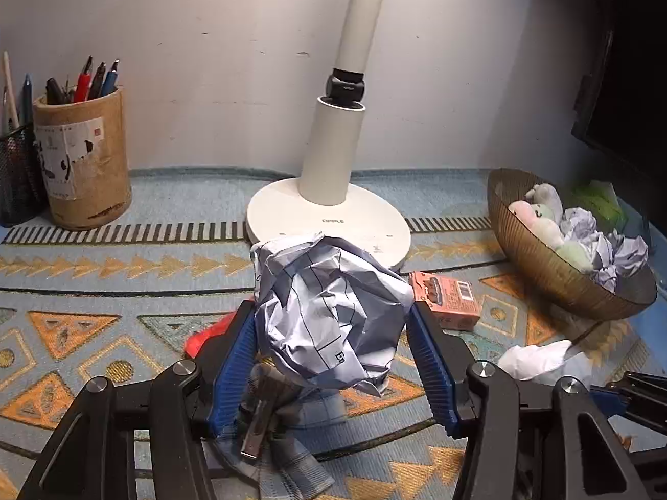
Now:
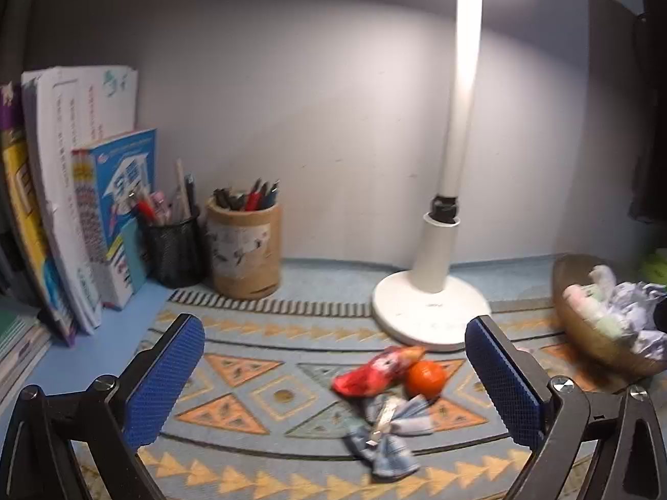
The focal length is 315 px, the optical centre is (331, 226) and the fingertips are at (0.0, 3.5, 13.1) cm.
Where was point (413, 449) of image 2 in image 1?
[320, 452]
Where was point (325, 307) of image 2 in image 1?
[182, 229]
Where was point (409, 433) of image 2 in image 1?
[309, 426]
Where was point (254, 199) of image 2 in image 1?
[85, 86]
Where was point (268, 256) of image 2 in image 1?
[105, 164]
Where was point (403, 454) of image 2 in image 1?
[303, 465]
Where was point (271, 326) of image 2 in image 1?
[110, 262]
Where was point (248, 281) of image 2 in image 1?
[83, 201]
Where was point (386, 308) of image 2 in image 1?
[266, 226]
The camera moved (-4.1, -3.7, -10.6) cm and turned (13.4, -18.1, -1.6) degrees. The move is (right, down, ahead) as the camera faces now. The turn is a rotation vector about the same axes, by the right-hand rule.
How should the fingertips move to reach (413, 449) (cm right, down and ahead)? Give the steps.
Match in image 1: (320, 452)
Lens distortion: too large to triangulate
Depth ≈ 20.7 cm
Right of the camera ≈ 6.9 cm
Down from the camera ≈ 18.7 cm
From the fingertips = (right, down, depth) - fingertips = (6.9, 18.7, 20.7) - (0.0, 3.5, 13.1) = (6.9, 15.2, 7.6) cm
Between the fingers? no
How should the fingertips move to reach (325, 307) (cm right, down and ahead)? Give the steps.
Match in image 1: (182, 229)
Lens distortion: too large to triangulate
Depth ≈ 39.1 cm
Right of the camera ≈ -0.7 cm
Down from the camera ≈ 10.3 cm
From the fingertips = (right, down, depth) - fingertips = (-0.7, 10.3, 39.1) - (0.0, 3.5, 13.1) = (-0.7, 6.8, 26.0) cm
Between the fingers? no
